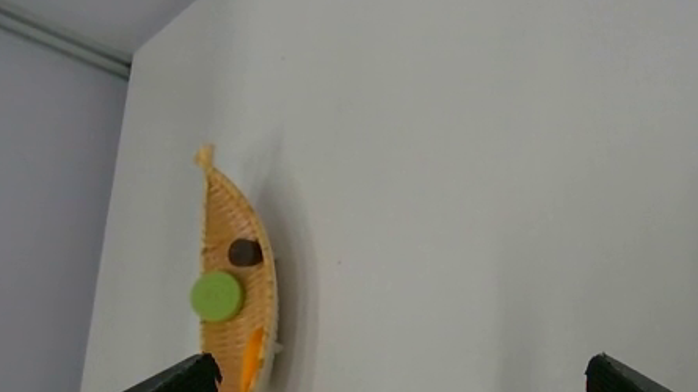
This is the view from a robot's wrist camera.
Lateral offset, tool tip to the fish-shaped woven basket at (240, 344)? Answer in cm. Just the number. Positive means right.
-14.0

Camera distance of the fish-shaped woven basket at (240, 344)? Answer in cm. Just the number.
51.8

